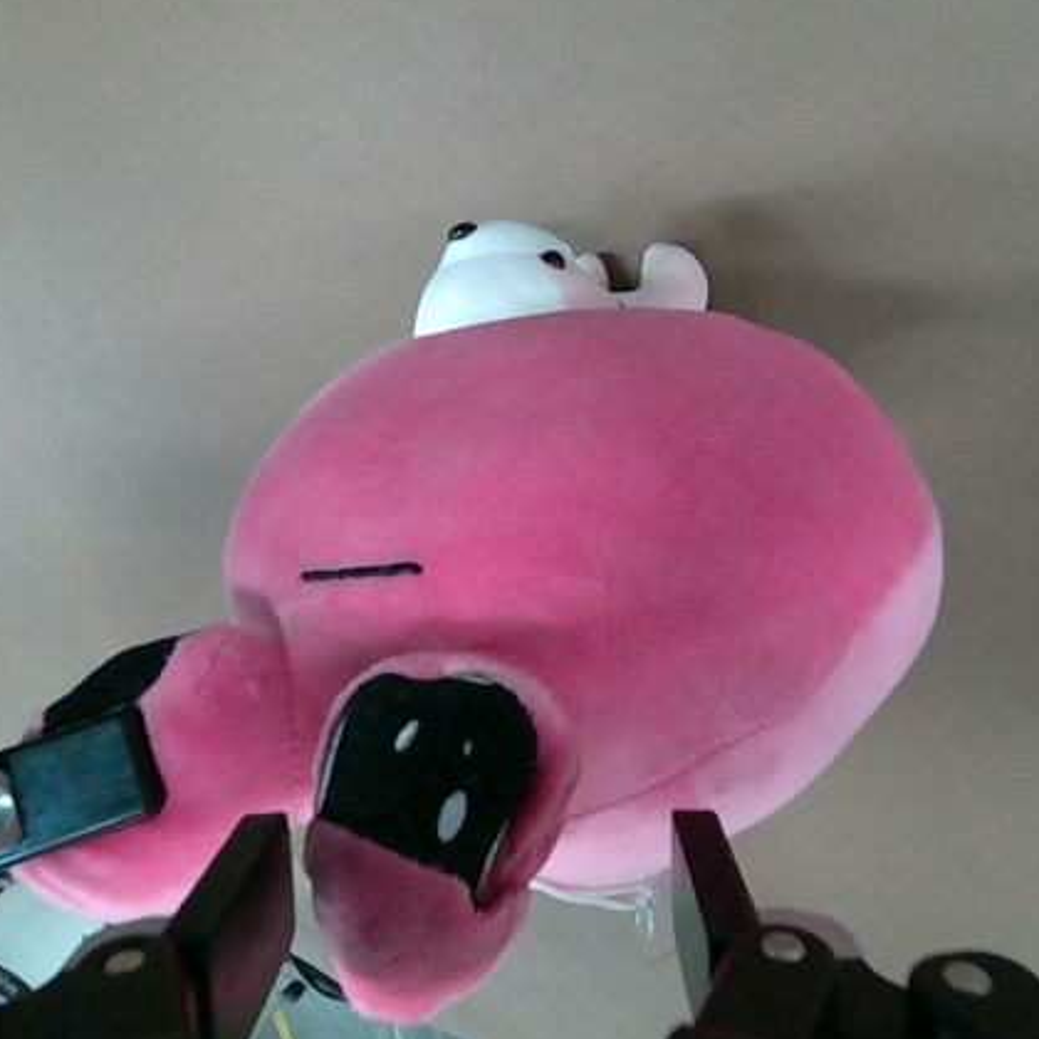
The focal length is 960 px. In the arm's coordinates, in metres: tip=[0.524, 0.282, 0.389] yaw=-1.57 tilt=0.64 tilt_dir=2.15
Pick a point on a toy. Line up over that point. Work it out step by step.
Toy: at (577, 572)
Spot straight below the gripper: (480, 849)
Gap right in the picture ≈ -0.024 m, after correcting for the viewing angle (in raw pixels, the point is right of the landing spot)
Gap up in the picture ≈ 0.009 m
Picture right, in the arm's axes = (cos(yaw), sin(yaw)) = (cos(-1.57), sin(-1.57)) = (0.001, -1.000)
Picture up, in the arm's axes = (-sin(yaw), cos(yaw)) = (1.000, 0.001)
Move = gap right × picture right + gap up × picture up = -0.024 × (0.001, -1.000) + 0.009 × (1.000, 0.001) = (0.009, 0.024) m
Target = tip + move = (0.524, 0.282) + (0.009, 0.024) = (0.533, 0.306) m
Length of the move = √(0.009² + 0.024²) = 0.026 m
Lined up to begin with (within 0.02 m)? 0.026 ≥ 0.02, so no
